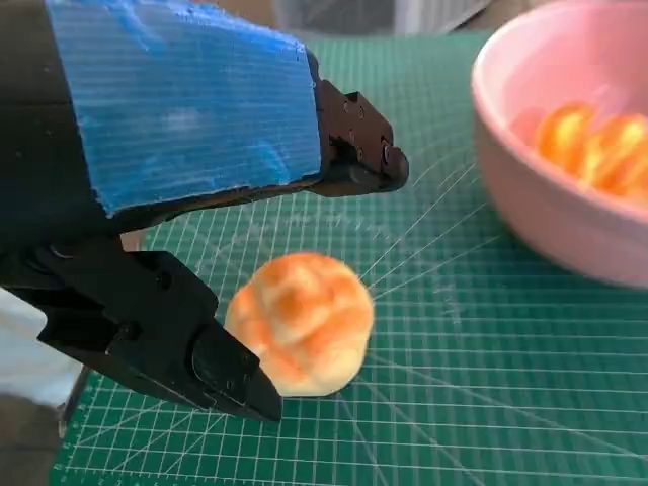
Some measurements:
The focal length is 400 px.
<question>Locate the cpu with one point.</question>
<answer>not found</answer>
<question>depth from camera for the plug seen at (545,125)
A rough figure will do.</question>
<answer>plug not visible</answer>
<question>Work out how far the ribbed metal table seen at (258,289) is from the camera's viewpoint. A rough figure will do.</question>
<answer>no ribbed metal table visible</answer>
<question>distance camera the bowl seen at (547,204)
A rough figure will do.</question>
<answer>17 cm</answer>
